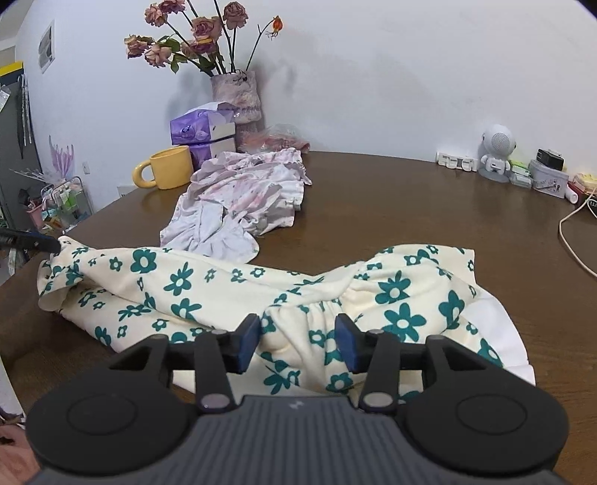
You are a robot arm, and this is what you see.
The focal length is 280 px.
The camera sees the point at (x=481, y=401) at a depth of 0.048 m.
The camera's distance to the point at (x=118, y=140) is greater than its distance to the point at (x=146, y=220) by 0.615 m.
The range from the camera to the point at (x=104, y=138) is 1.088 m.
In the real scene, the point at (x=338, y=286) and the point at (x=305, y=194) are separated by 0.298 m, point to point.
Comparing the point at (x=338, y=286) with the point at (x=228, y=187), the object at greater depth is the point at (x=228, y=187).
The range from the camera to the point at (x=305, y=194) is 0.458 m.
